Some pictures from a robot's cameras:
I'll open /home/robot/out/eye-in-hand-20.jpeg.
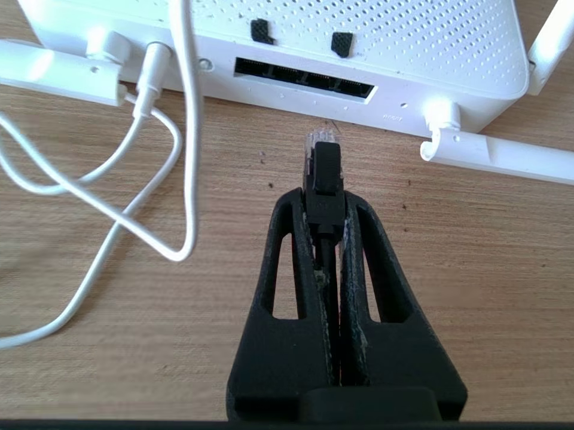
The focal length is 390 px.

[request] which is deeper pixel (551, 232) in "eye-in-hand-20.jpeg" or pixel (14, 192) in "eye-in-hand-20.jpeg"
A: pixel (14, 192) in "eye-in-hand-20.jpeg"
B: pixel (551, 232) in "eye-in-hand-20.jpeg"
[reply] B
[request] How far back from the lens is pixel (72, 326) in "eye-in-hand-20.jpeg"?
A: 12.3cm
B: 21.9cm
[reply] A
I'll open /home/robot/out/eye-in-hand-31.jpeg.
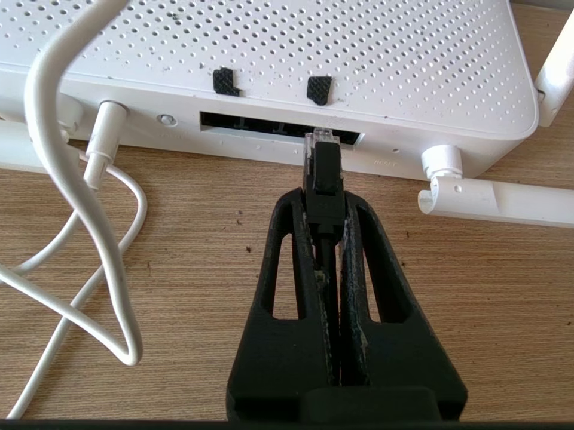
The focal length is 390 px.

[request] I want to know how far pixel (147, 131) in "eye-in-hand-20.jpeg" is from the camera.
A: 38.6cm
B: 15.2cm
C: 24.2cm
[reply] B
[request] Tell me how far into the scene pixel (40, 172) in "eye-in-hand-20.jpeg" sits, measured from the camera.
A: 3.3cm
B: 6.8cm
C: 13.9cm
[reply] C
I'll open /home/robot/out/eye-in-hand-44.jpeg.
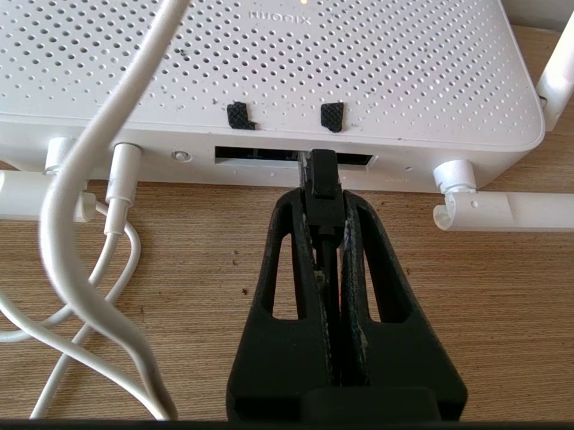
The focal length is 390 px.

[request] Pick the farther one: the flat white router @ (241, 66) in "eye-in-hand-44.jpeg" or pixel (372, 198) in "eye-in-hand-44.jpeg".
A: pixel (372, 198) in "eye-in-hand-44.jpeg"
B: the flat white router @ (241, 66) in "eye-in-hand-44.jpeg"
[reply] A
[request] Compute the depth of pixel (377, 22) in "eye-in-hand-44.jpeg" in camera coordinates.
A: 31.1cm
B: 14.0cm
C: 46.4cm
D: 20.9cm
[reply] B
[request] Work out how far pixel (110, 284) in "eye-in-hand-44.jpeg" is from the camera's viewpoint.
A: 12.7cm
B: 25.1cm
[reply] A
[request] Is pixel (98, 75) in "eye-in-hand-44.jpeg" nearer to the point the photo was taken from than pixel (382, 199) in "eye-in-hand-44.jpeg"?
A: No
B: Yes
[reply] B
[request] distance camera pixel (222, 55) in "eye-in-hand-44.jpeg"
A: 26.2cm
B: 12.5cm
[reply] B
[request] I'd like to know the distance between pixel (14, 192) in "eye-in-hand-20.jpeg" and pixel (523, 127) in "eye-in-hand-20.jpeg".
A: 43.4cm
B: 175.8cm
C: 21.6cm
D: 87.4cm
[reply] C
